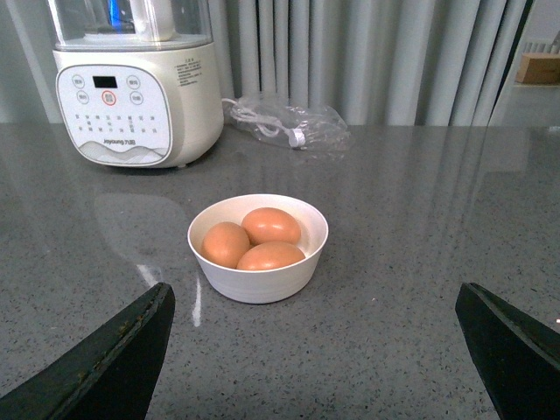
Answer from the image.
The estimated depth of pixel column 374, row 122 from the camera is 743 mm.
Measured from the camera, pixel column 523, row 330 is 76 mm away.
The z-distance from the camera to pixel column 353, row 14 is 634 mm.
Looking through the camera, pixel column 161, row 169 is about 521 mm away.
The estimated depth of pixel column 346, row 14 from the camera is 639 mm.
